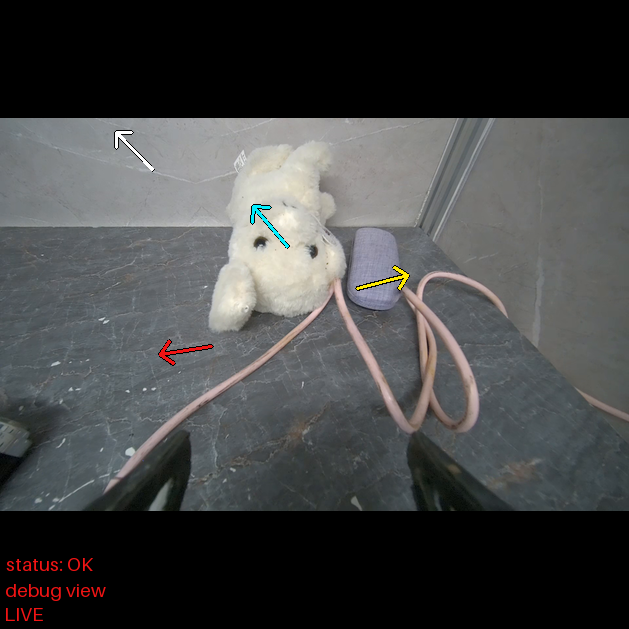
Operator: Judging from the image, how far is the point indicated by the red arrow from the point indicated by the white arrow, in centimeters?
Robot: 35 cm.
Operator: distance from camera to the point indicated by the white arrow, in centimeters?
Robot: 33 cm.
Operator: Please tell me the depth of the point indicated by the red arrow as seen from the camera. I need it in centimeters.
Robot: 21 cm.
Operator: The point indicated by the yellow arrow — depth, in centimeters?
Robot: 32 cm.
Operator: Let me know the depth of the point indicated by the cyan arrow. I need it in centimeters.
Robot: 25 cm.
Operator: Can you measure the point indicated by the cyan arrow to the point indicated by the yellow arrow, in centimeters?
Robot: 23 cm.
